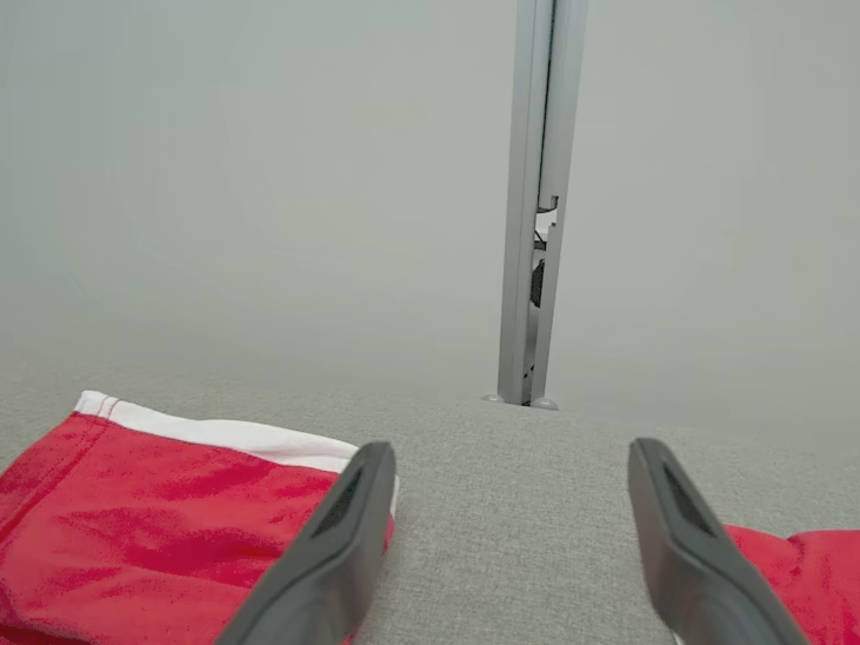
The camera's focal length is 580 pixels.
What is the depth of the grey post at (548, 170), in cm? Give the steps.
Actual span ≈ 5.5 cm
Opposite edges: (510, 168), (570, 172)
Apparent span = √((570 - 510)² + (172 - 168)²) = 60 px
Depth = focal length × actual span / apparent span = 580 × 5.5 / 60 = 53.2 cm
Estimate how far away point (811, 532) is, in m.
0.280
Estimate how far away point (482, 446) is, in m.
0.380
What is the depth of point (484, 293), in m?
0.598
